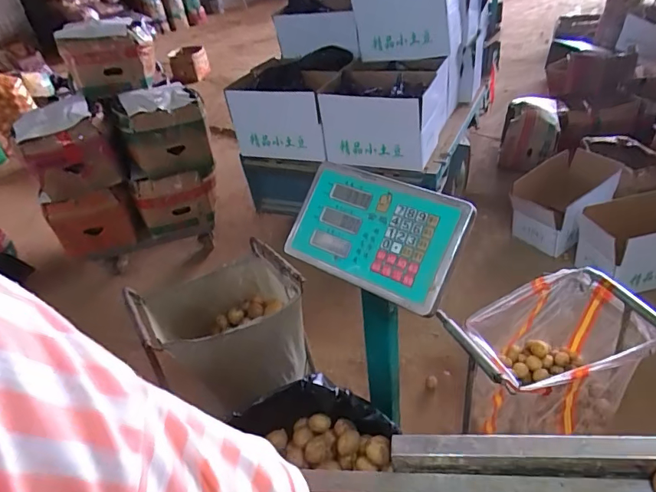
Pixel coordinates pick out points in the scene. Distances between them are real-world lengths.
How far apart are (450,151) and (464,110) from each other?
36.1cm

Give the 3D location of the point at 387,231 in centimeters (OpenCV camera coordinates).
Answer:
(7.8, -1.8, 58.6)

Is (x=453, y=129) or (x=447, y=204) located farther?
(x=453, y=129)

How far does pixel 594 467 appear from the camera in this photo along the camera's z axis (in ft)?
1.528

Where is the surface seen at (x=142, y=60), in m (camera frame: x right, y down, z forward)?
(-0.836, -0.840, 2.108)

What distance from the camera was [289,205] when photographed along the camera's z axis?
202.0 cm

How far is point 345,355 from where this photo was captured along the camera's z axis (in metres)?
1.631

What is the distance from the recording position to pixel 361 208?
24.15 inches

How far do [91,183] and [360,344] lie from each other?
4.045ft

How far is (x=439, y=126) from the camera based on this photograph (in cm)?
180.6

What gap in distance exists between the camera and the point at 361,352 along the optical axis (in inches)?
63.43

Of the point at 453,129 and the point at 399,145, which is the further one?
the point at 453,129

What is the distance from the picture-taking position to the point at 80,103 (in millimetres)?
1819

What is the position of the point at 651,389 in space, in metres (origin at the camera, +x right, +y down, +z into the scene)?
(0.960, 0.427, 1.290)

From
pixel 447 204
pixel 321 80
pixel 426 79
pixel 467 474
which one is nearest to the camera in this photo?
pixel 467 474

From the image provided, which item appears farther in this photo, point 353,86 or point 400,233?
point 353,86

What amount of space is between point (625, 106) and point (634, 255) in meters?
1.043

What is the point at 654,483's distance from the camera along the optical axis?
0.440 metres

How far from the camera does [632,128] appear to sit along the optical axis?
223.9 centimetres

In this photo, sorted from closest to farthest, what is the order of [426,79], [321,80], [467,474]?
1. [467,474]
2. [426,79]
3. [321,80]

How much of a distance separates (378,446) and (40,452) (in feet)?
2.170

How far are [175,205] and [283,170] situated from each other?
19.58 inches

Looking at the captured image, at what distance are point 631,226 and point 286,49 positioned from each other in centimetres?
167.6
